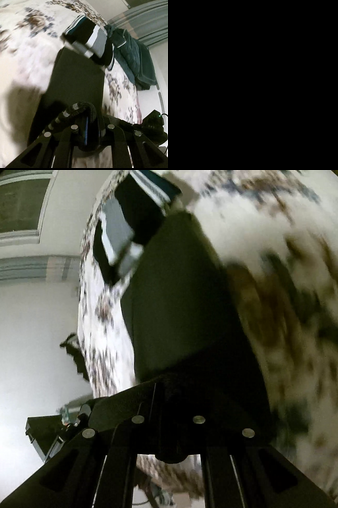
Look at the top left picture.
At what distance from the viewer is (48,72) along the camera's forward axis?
0.252 metres

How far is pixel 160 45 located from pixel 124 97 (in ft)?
4.778

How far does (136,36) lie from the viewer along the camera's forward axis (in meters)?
1.170

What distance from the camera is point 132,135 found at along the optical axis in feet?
0.202

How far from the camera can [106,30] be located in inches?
31.08

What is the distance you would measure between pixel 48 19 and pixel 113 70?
0.518 m

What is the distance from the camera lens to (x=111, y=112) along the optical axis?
1.383 feet

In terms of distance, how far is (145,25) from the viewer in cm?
95.6

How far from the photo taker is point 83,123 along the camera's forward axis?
8.4 centimetres

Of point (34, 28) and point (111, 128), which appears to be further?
point (34, 28)

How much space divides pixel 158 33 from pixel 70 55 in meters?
1.718

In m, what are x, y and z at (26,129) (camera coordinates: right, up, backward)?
(-0.142, -0.106, -0.157)

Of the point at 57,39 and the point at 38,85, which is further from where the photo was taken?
the point at 57,39

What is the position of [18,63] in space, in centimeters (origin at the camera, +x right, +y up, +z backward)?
(-18.0, 5.8, -18.8)

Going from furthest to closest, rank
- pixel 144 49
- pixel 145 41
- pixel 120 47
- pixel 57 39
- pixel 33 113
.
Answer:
pixel 145 41 > pixel 144 49 > pixel 120 47 > pixel 57 39 > pixel 33 113

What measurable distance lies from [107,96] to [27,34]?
1.472 feet

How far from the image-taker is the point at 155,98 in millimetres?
788

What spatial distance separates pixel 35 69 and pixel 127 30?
1.508m

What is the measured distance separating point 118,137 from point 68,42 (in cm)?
36.2

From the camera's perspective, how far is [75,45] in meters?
0.335

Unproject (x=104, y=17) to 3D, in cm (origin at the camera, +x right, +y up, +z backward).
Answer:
(29.1, 106.3, -106.9)

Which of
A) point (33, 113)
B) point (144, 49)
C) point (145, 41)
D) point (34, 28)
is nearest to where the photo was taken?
point (33, 113)

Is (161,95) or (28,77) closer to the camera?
(28,77)
